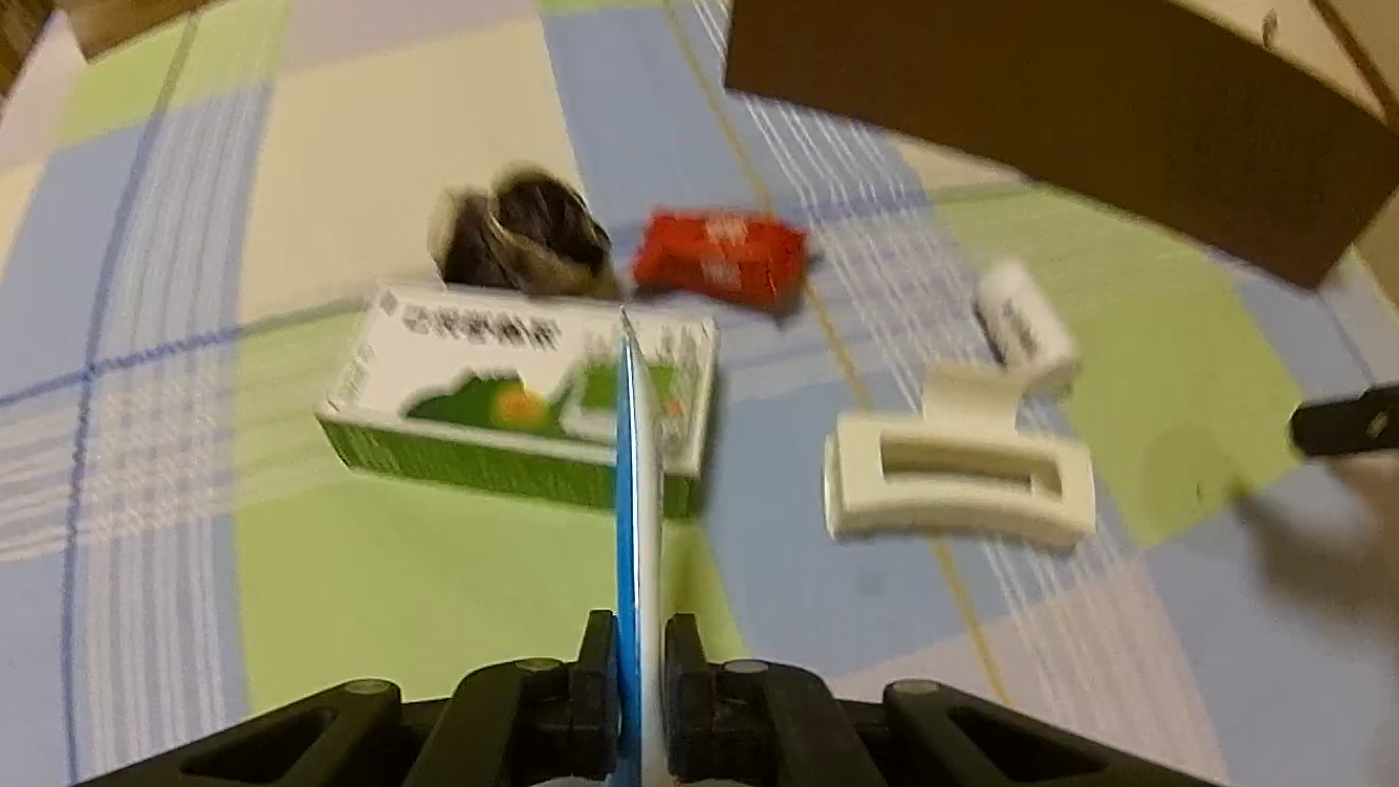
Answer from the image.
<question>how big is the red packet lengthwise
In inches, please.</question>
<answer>2.3</answer>
